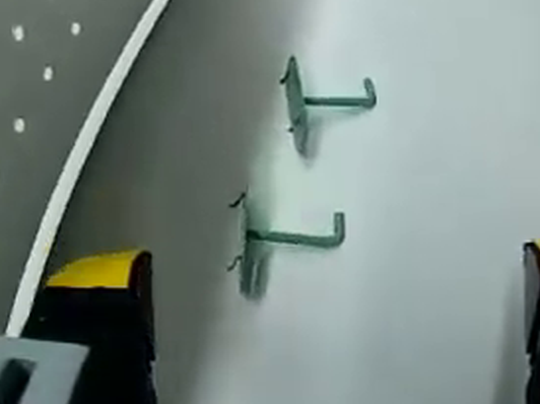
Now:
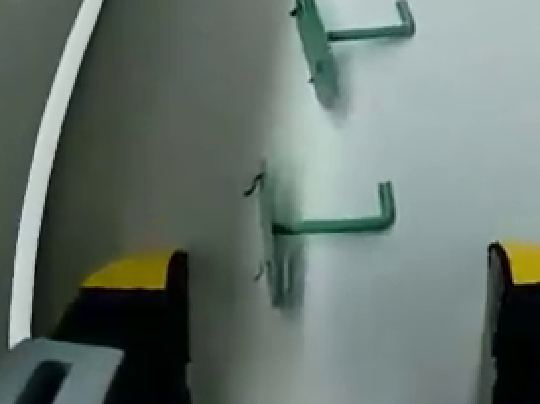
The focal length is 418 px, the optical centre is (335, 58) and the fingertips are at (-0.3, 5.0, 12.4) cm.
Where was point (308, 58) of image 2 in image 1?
[290, 113]
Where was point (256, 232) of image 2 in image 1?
[236, 232]
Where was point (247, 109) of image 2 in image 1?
[238, 145]
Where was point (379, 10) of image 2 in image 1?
[349, 85]
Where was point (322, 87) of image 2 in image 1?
[297, 137]
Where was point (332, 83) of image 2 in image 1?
[304, 136]
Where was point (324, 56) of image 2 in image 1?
[301, 114]
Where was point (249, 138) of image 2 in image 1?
[237, 167]
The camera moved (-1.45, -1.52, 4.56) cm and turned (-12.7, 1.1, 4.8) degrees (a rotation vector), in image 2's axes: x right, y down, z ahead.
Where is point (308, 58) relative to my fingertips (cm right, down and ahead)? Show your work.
Same point in image 1: (290, 113)
Lens distortion: small
With the camera's turn undone = (290, 113) rotated by (12.7, -1.1, -4.8) degrees = (283, 24)
Disparity in y = 24 − 58 = -34 px
Pixels from centre = 24 − 58 = -34 px
Depth = (focal length × move down − pixels from centre × move ahead) ÷ disparity = (418 × (-1.52) − (-34) × 4.56) ÷ (-34) = (-635.36 − (-155.04)) ÷ (-34) = -480.32 ÷ (-34) = 14.1 cm
Right of the camera = (x − centre x) × depth ÷ focal length = (308 − 335) × 14.1 ÷ 418 = -0.9 cm
Down from the camera = (y − centre y) × depth ÷ focal length = (58 − 58) × 14.1 ÷ 418 = 0.0 cm
Offset = (right, down, depth) − fingertips = (-0.9, 0.0, 14.1) − (-0.3, 5.0, 12.4) = (-0.6, -5.0, 1.7) cm
Between the fingers? no
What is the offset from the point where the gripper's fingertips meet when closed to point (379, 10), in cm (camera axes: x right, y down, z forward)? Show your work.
Same point in image 1: (349, 85)
Lens distortion: small
With the camera's turn undone = (349, 85) rotated by (12.7, -1.1, -4.8) degrees = (339, -9)
Disparity in x = 339 − 379 = -40 px
Pixels from centre = 339 − 335 = 4 px
Depth = (focal length × move right − pixels from centre × move ahead) ÷ disparity = (418 × (-1.45) − 4 × 4.56) ÷ (-40) = (-606.1 − 18.24) ÷ (-40) = -624.34 ÷ (-40) = 15.6 cm
Right of the camera = (x − centre x) × depth ÷ focal length = (379 − 335) × 15.6 ÷ 418 = 1.6 cm
Down from the camera = (y − centre y) × depth ÷ focal length = (10 − 58) × 15.6 ÷ 418 = -1.8 cm
Offset = (right, down, depth) − fingertips = (1.6, -1.8, 15.6) − (-0.3, 5.0, 12.4) = (1.9, -6.8, 3.2) cm
Between the fingers? no
